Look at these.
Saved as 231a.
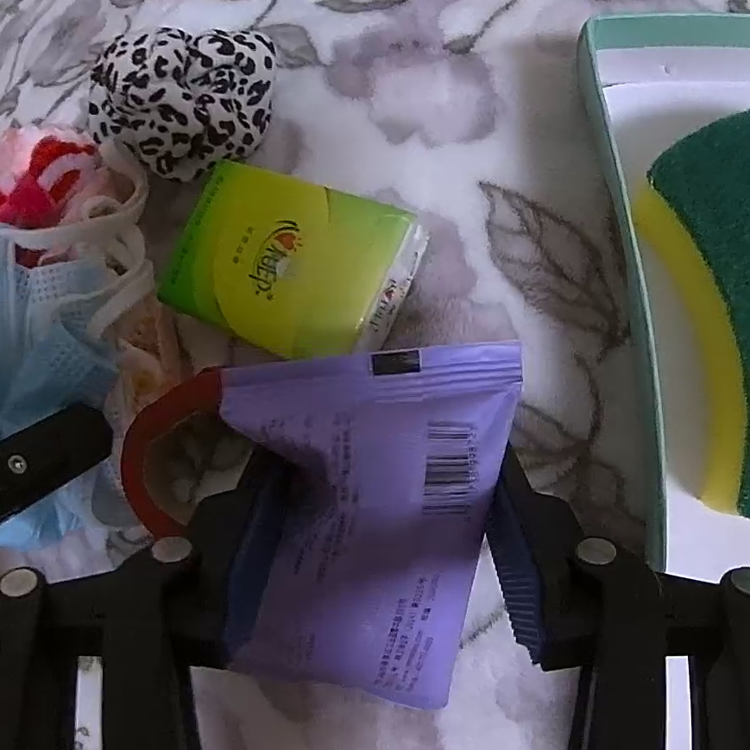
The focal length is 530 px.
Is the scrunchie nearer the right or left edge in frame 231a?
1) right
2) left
2)
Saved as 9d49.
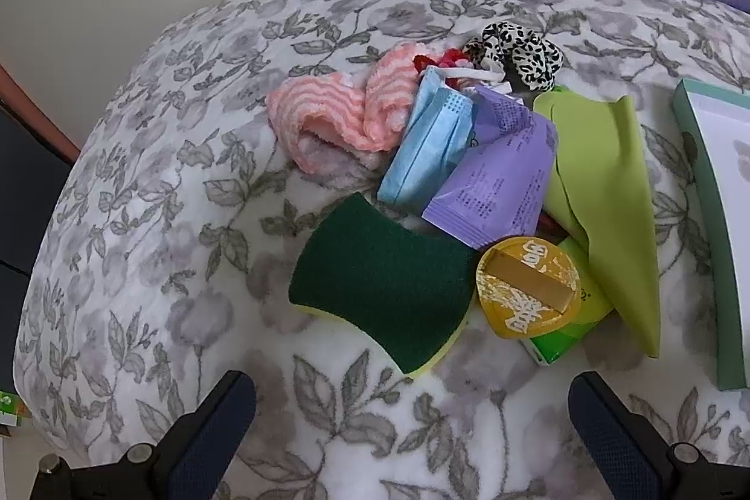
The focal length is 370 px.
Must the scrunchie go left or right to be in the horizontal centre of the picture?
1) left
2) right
1)
